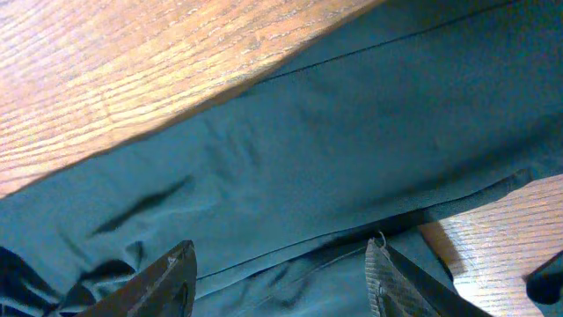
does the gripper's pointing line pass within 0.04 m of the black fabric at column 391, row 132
nope
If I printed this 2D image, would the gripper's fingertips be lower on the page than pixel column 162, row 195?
yep
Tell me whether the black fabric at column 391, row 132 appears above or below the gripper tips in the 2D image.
above
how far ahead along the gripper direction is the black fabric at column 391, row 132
0.101 m
